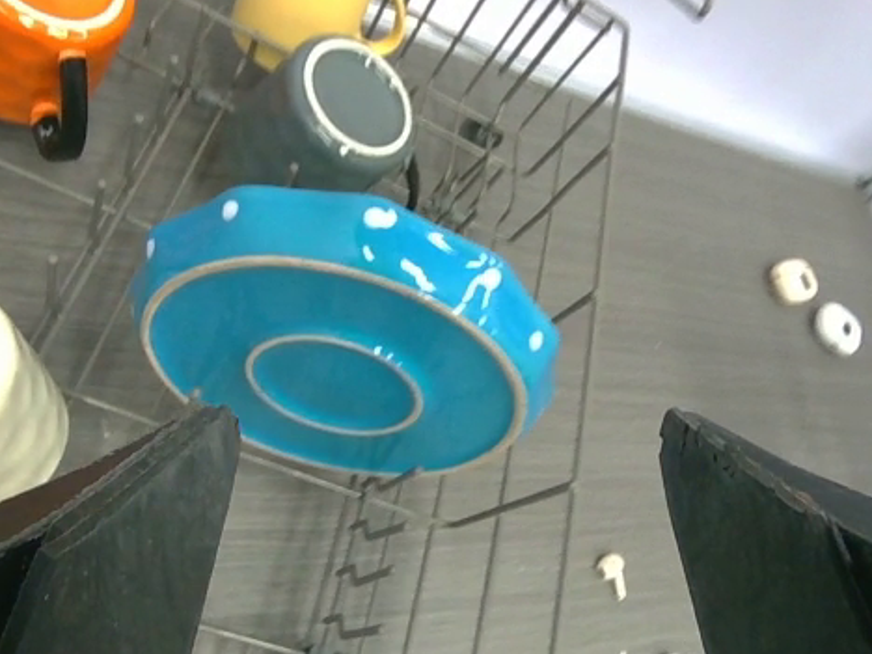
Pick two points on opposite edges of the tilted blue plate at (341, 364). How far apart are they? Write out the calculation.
Real size ≈ 18.0 cm
Edge pixels: (131, 290), (554, 369)
Apparent size = √((554 − 131)² + (369 − 290)²) = 430 px
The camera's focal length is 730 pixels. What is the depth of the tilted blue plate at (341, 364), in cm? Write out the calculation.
Depth = focal length × real size / apparent size = 730 × 18.0 / 430 = 30.6 cm
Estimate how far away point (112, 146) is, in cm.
46.1
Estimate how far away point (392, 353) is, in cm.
29.9
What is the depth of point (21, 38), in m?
0.352
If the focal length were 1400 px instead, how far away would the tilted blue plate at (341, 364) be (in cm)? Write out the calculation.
Depth = focal length × real size / apparent size = 1400 × 18.0 / 430 = 58.6 cm
